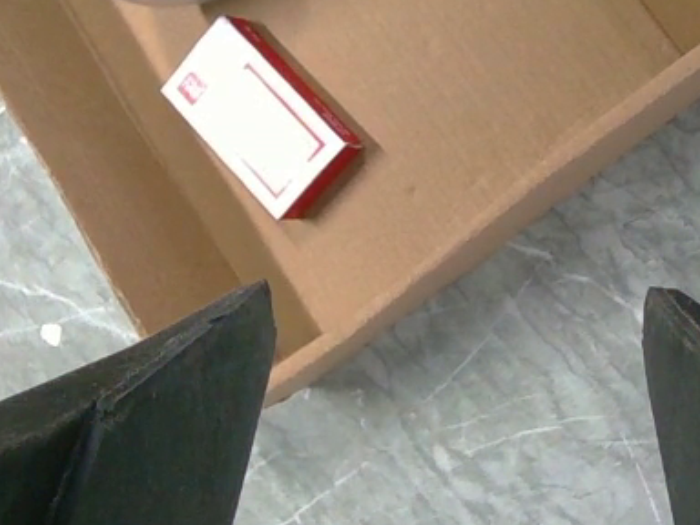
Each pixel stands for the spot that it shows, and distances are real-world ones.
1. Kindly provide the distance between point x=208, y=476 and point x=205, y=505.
approximately 0.4 centimeters
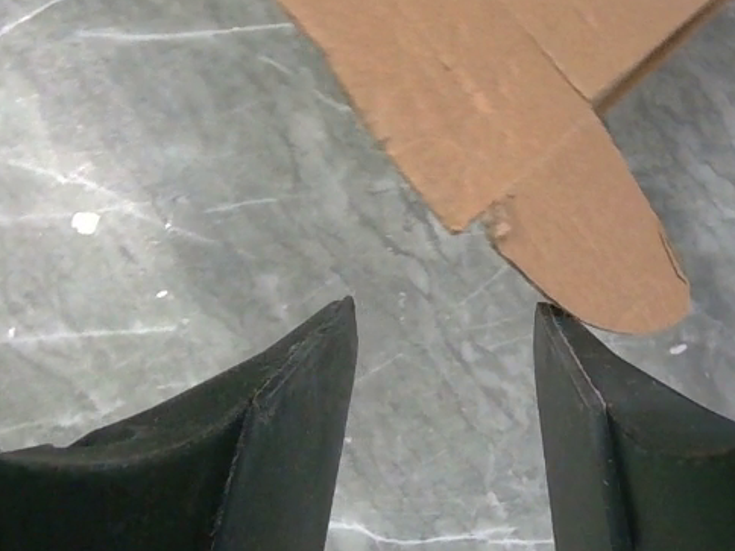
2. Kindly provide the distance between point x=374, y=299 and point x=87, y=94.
approximately 15.1 centimeters
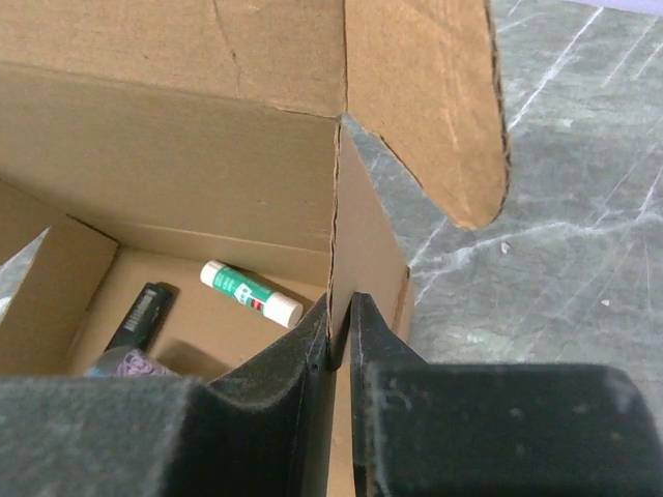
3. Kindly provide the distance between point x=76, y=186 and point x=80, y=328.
approximately 15.8 centimeters
